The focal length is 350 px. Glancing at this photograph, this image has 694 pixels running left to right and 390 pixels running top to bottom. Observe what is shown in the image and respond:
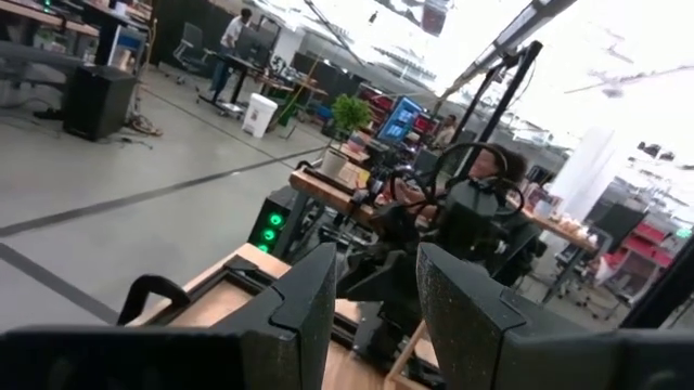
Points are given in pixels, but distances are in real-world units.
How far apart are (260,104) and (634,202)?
5776 millimetres

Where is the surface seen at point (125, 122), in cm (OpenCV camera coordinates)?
(-228.0, -76.5, 354.5)

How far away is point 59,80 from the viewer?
3267 millimetres

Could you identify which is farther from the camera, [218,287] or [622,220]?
[622,220]

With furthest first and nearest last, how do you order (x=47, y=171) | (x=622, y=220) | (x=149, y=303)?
(x=622, y=220) > (x=47, y=171) > (x=149, y=303)

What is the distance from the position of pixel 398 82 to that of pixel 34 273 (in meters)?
4.899

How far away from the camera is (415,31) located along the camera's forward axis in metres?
5.121

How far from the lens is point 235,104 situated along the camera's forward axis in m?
6.109

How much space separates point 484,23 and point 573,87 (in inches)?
59.39

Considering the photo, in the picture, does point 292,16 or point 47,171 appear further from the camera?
point 292,16

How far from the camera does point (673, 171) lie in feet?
15.577

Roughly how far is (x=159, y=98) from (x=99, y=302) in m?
4.421

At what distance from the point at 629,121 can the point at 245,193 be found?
4.998m

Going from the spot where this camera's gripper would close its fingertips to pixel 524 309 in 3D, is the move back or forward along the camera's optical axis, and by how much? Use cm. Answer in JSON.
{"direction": "back", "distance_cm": 4.4}

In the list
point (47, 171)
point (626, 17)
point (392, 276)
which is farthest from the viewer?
point (626, 17)

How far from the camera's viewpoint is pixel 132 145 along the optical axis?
10.982 feet

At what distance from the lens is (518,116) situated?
16.513 feet

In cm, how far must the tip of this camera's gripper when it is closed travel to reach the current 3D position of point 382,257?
36.7

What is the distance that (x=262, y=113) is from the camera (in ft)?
18.029

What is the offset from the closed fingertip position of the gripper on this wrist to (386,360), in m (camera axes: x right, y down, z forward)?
(0.066, 0.312, 0.603)

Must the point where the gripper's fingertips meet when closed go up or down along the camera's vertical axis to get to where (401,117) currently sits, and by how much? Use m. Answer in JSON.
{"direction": "up", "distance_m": 0.716}

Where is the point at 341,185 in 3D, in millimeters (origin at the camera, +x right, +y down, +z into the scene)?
(-43, -65, 1872)

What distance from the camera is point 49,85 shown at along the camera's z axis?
10.339 feet

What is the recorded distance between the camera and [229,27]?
5.480m

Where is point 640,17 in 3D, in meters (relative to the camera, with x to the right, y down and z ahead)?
(2.644, -1.638, 3.159)

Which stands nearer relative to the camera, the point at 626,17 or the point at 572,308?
the point at 626,17

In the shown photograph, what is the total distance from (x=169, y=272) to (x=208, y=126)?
11.810 ft
